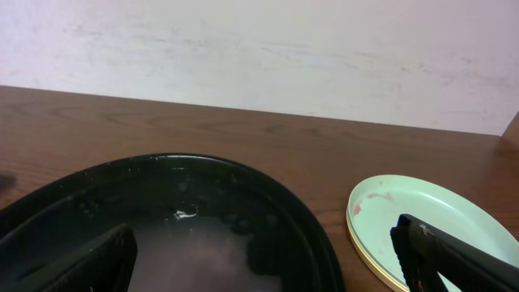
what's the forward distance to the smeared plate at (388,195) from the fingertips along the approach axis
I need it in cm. 23.6 cm.
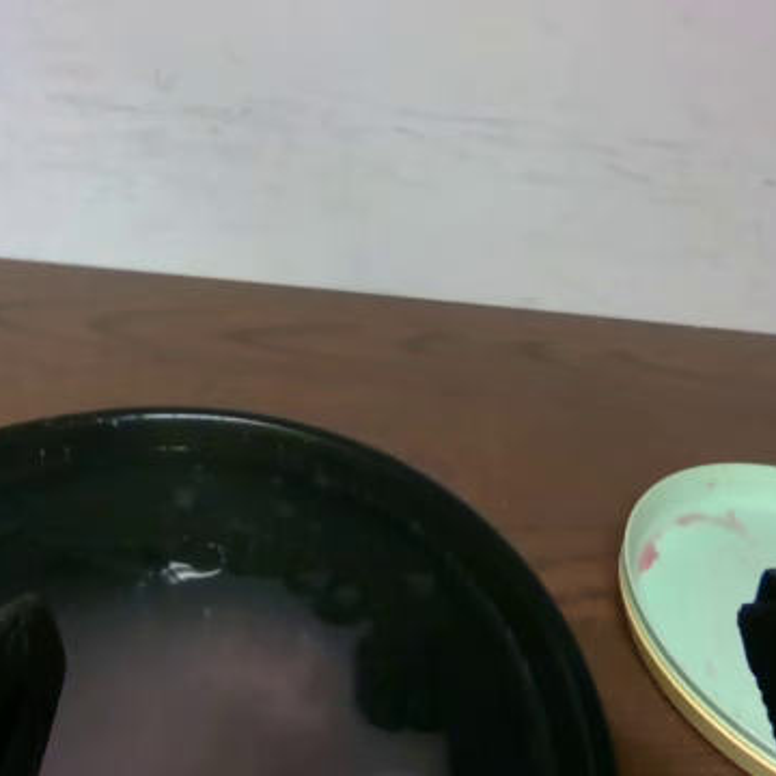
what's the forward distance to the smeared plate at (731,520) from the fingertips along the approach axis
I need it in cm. 23.6 cm.
